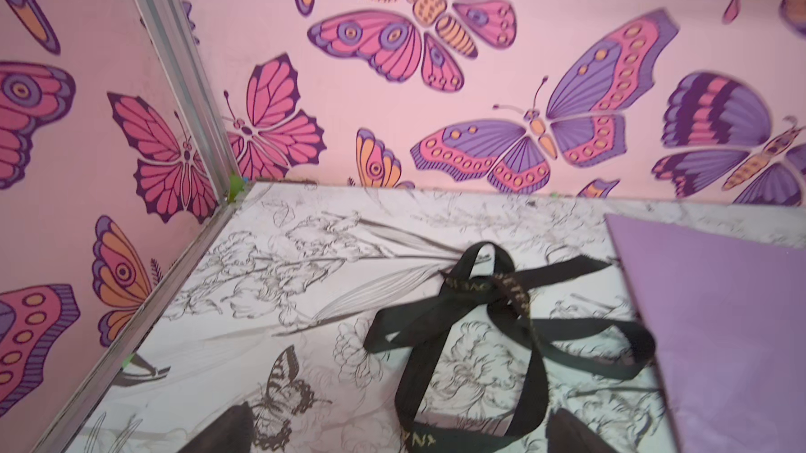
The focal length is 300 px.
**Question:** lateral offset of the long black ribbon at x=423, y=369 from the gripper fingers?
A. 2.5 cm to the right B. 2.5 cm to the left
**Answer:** A. 2.5 cm to the right

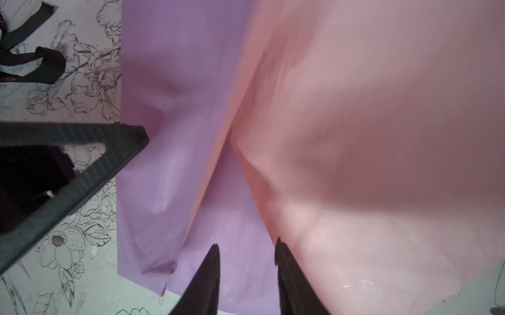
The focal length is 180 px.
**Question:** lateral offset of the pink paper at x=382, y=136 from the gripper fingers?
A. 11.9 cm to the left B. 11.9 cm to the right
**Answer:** B. 11.9 cm to the right

